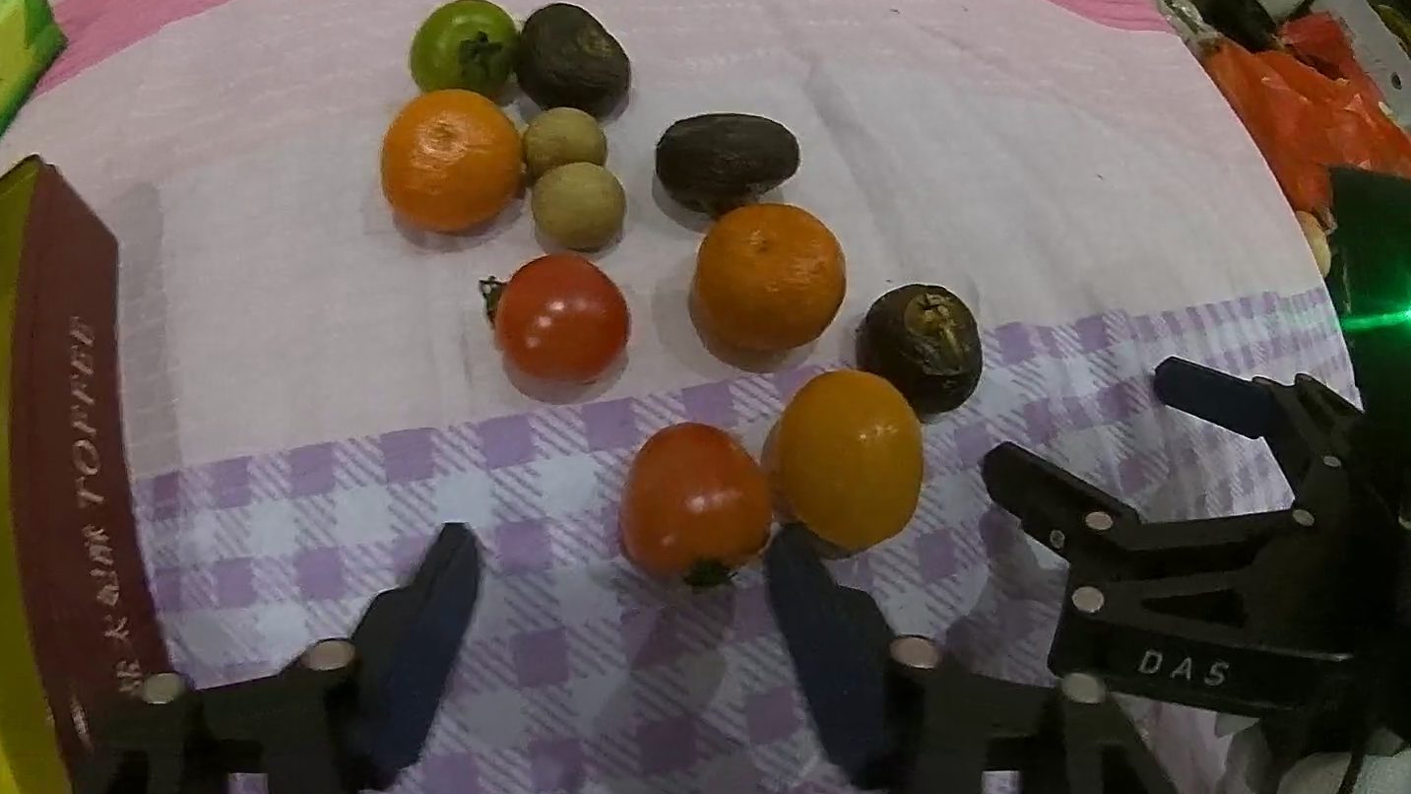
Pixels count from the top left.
Reading the objects left to right like words in a sentence, does the red tomato at 560,318 come after or before the yellow-orange fruit at 846,457?
1. before
2. after
Answer:
1. before
After the wrist spins the camera half a turn around its viewing axis, where would the yellow-orange fruit at 846,457 be relative to the red tomato at 560,318: right or left?
1. right
2. left
Answer:
2. left
